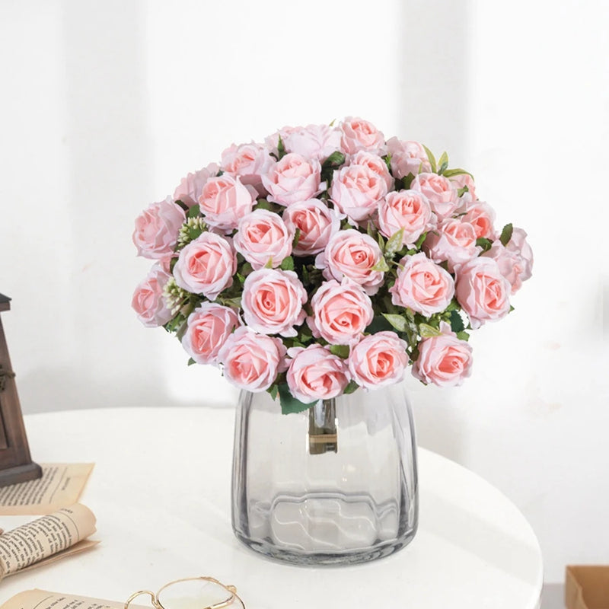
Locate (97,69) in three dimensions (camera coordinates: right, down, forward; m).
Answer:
(-0.39, -0.44, 1.48)

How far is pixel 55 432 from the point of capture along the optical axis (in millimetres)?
1342

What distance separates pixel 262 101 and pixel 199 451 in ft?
2.15

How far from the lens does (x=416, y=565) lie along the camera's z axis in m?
0.88

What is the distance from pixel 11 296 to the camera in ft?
5.13

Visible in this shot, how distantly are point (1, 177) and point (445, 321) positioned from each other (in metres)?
1.05

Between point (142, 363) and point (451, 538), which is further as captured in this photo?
point (142, 363)

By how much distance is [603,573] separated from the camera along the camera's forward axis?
5.29 ft

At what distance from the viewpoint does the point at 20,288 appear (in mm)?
1563

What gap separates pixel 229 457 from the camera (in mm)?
1205

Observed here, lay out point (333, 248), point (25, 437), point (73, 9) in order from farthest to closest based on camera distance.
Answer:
point (73, 9) → point (25, 437) → point (333, 248)

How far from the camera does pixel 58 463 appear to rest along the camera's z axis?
47.3 inches

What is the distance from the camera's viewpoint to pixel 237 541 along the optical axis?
93 cm

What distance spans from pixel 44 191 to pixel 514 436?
1.04 meters

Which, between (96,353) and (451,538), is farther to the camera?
(96,353)

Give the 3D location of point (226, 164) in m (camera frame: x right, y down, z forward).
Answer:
(-0.08, -0.15, 0.85)

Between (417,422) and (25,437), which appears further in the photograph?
(417,422)

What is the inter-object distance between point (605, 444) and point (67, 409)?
1091 millimetres

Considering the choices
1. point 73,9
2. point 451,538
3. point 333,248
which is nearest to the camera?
point 333,248

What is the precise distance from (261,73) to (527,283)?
63 cm

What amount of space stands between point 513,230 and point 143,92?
2.85ft

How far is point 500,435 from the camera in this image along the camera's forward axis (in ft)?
5.16

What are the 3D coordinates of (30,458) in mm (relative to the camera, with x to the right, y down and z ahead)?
(-400, 225, 1156)
